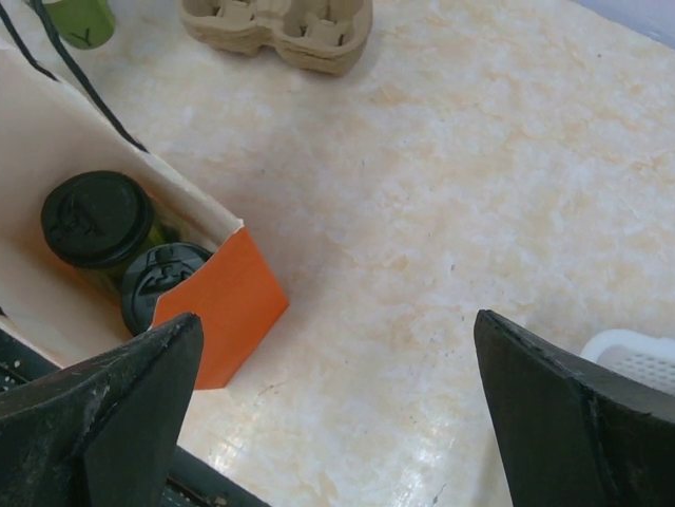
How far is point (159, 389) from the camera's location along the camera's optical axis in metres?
0.114

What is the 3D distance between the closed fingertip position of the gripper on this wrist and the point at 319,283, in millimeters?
350

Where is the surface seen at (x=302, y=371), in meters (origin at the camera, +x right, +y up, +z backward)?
(-0.036, -0.122, -0.475)

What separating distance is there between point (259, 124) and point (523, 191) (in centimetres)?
32.0

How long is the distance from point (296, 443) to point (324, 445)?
0.091 feet

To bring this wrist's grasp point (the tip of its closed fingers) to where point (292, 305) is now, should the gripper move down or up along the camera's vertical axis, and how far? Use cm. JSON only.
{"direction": "down", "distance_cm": 3.5}

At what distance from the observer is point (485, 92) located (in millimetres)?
555

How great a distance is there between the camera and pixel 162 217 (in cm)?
44.4

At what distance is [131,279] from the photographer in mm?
370

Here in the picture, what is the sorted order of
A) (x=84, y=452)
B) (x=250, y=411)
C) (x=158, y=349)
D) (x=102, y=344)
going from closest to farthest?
(x=84, y=452) < (x=158, y=349) < (x=102, y=344) < (x=250, y=411)

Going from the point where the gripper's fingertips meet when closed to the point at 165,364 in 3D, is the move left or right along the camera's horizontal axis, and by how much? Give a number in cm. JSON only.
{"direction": "left", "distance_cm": 4.4}

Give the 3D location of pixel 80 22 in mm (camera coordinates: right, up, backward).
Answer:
(-288, 259, -517)

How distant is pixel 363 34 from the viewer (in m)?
0.495

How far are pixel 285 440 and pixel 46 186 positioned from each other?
0.321m

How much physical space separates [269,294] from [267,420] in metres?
0.151

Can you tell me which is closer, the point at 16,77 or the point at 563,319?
the point at 16,77

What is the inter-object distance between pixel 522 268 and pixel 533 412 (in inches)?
16.87

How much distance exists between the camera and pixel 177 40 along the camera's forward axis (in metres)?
0.577

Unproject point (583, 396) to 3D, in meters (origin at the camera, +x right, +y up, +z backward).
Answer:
(0.045, -0.026, -0.081)

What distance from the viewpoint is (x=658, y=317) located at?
484mm

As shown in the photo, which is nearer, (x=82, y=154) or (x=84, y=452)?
(x=84, y=452)

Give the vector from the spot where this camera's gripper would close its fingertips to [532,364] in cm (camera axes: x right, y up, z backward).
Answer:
(4.5, -0.4, 4.5)

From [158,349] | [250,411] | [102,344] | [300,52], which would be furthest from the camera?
[300,52]

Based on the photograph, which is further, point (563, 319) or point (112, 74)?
point (112, 74)

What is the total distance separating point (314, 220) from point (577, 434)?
1.458 ft

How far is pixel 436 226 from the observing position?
0.513 m

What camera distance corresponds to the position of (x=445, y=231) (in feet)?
1.677
